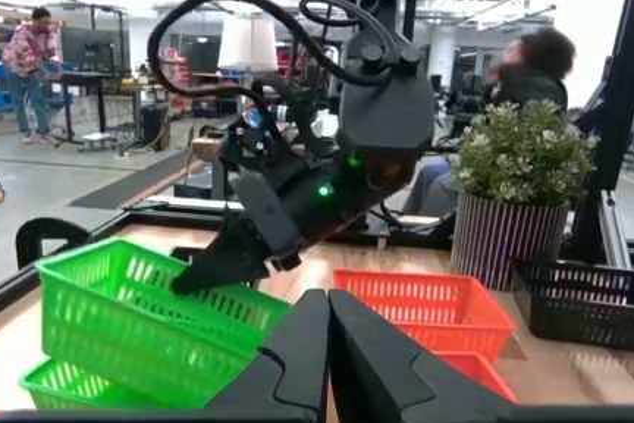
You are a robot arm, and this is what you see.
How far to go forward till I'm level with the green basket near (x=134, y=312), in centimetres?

about 14.3 centimetres

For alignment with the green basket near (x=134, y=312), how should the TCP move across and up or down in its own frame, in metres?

left: 0.100 metres, then down: 0.082 metres

